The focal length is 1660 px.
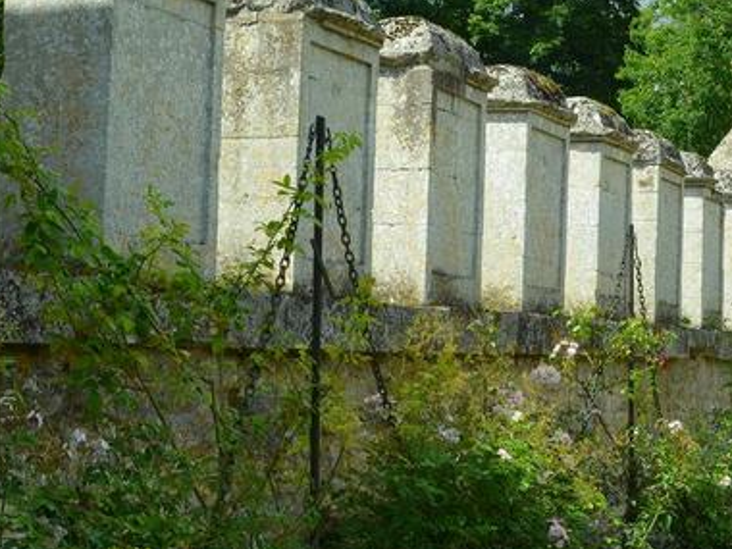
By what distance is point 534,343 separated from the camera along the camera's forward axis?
7.55 meters

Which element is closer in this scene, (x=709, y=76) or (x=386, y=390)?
(x=386, y=390)

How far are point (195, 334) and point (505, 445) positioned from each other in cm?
139

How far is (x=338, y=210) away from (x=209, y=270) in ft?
1.45

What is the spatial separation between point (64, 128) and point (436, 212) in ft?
7.33

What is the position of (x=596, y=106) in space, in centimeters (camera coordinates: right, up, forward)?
(124, 90, 887)

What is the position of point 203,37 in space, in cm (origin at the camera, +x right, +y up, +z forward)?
(-50, 72, 513)

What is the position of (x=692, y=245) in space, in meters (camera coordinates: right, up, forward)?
(2.12, 0.19, 10.67)

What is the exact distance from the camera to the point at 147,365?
431cm

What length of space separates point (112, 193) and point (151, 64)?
436 millimetres

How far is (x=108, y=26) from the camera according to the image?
4698mm

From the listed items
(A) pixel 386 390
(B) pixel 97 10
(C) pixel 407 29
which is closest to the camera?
(B) pixel 97 10

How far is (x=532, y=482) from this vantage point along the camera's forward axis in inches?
220

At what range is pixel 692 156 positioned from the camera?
10785 millimetres

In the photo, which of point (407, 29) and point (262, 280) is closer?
point (262, 280)

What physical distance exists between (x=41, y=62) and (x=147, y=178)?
44 centimetres

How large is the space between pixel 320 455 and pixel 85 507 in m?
1.42

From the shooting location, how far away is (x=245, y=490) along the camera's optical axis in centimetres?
418

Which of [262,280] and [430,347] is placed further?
[430,347]

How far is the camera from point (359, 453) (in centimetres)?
590

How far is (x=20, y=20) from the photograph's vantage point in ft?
15.6

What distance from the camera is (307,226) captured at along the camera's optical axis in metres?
5.80

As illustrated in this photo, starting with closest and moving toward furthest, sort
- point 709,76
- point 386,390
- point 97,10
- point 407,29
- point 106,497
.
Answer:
point 106,497, point 97,10, point 386,390, point 407,29, point 709,76
